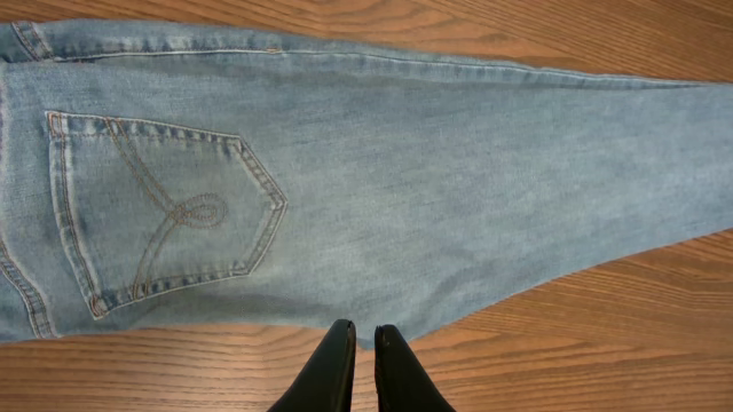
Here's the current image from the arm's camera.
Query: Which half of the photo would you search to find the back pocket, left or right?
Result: left
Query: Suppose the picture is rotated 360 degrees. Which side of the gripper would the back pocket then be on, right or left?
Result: left
